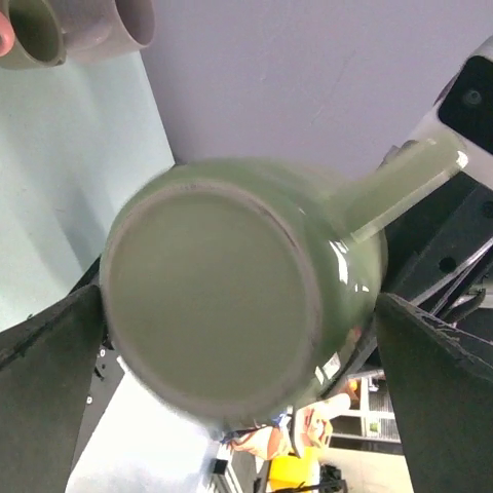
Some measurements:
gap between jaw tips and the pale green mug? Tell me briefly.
approx 3.7 centimetres
